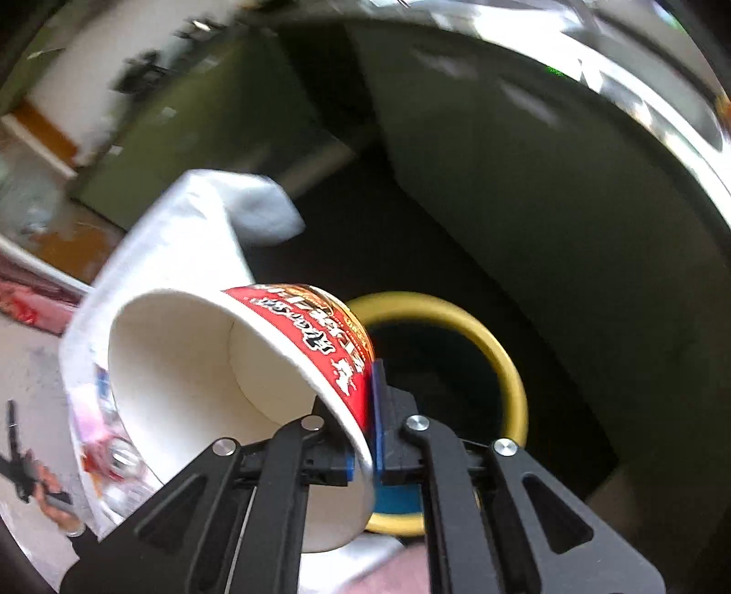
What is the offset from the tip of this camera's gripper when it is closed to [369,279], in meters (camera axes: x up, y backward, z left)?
(0.106, -0.877, -0.023)

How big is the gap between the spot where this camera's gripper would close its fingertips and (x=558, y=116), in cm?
41.7

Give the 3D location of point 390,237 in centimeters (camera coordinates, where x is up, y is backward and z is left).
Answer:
(23.2, -103.3, -10.4)

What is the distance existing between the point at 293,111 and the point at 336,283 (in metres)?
1.107

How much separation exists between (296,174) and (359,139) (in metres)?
0.405

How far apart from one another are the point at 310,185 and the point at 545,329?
1.141m

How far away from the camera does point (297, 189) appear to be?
125.0 cm

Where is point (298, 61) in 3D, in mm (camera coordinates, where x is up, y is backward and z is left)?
(975, -819, 265)

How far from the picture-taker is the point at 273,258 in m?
1.140

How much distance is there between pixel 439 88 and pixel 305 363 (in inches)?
23.11

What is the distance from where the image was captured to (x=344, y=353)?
0.321 feet

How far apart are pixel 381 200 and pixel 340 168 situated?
0.303 meters

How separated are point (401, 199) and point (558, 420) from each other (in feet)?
3.319

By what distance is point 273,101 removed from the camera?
121.0 cm

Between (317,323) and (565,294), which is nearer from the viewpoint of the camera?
(317,323)

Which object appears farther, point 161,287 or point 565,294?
point 565,294

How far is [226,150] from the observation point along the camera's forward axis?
1.304 m

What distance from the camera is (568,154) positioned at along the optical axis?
0.953 ft

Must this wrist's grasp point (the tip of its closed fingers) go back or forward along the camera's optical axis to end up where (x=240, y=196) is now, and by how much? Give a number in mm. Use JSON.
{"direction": "forward", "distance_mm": 277}

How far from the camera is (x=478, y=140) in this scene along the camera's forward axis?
462 mm

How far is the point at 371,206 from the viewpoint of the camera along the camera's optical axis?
1.101 metres

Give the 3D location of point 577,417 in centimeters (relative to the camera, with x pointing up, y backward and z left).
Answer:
(-39.8, -67.7, -72.4)

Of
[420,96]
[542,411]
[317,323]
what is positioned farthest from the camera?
[542,411]

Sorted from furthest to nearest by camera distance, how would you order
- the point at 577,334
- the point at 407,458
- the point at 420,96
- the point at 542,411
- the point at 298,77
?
the point at 298,77
the point at 542,411
the point at 577,334
the point at 420,96
the point at 407,458

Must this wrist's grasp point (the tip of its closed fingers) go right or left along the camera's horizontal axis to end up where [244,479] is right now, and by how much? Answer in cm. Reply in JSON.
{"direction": "left", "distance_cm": 3.5}

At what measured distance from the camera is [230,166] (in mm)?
1402

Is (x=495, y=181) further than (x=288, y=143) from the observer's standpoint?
No
